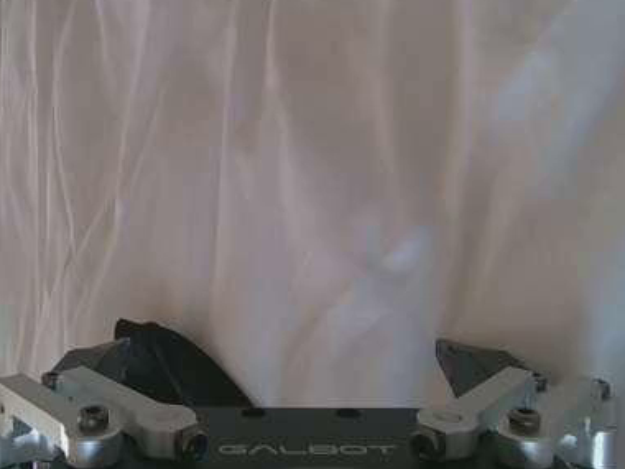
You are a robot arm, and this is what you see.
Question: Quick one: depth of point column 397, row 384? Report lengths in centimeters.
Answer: 20.7 cm

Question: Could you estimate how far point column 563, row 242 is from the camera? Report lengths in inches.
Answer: 6.8 in

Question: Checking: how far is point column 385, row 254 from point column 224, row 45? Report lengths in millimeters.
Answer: 178 mm

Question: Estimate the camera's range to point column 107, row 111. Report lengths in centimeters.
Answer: 46.5 cm

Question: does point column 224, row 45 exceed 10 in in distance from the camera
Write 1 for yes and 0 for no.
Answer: 1

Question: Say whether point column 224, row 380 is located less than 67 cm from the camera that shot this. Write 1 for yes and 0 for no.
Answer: 1

